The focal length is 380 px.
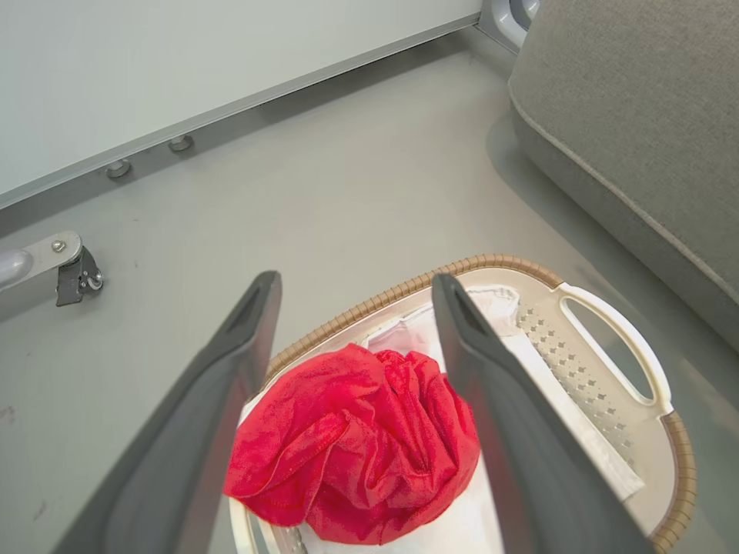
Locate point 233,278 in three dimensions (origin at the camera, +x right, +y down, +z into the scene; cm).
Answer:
(-17.8, 0.2, 48.0)

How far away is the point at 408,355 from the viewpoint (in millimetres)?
362

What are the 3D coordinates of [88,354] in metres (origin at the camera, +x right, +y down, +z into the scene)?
(-0.341, 0.095, 0.429)

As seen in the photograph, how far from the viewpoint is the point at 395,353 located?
35.1 centimetres

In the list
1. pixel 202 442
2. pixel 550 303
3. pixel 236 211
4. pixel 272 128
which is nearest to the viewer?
pixel 202 442

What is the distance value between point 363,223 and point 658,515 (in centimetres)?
41.1

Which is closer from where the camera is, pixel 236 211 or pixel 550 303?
pixel 550 303

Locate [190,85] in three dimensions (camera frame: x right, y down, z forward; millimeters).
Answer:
(-236, -255, 466)

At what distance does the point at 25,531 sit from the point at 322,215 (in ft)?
1.602

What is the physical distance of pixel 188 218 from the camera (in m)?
0.522

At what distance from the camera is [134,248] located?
1.629 feet

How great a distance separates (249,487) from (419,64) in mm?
720

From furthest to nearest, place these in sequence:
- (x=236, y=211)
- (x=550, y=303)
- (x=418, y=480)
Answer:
(x=236, y=211) → (x=550, y=303) → (x=418, y=480)

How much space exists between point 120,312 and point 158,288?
53mm

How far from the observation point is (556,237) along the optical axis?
1.703ft

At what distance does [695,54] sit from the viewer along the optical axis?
0.957 feet

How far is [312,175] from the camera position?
562mm

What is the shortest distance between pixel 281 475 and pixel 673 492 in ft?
0.863

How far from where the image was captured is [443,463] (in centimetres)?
26.3

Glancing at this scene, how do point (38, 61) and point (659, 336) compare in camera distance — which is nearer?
point (38, 61)

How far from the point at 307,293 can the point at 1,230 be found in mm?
479

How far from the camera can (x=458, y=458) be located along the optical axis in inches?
10.39
